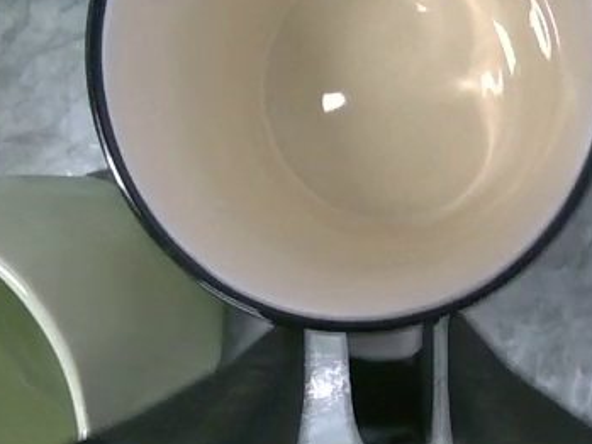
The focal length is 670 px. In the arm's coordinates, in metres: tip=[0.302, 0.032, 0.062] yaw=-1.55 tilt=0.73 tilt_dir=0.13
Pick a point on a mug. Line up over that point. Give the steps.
Mug: pixel (357, 55)
Where the gripper would land: (374, 330)
Gap right in the picture ≈ -0.011 m
Gap up in the picture ≈ 0.066 m
Picture right, in the arm's axes = (cos(yaw), sin(yaw)) = (cos(-1.55), sin(-1.55)) = (0.021, -1.000)
Picture up, in the arm's axes = (-sin(yaw), cos(yaw)) = (1.000, 0.021)
Move = gap right × picture right + gap up × picture up = -0.011 × (0.021, -1.000) + 0.066 × (1.000, 0.021) = (0.066, 0.012) m
Goal = tip + move = (0.302, 0.032) + (0.066, 0.012) = (0.368, 0.044) m
Distance to move = √(0.066² + 0.012²) = 0.067 m
Lined up already (within 0.02 m)? 0.067 ≥ 0.02, so no
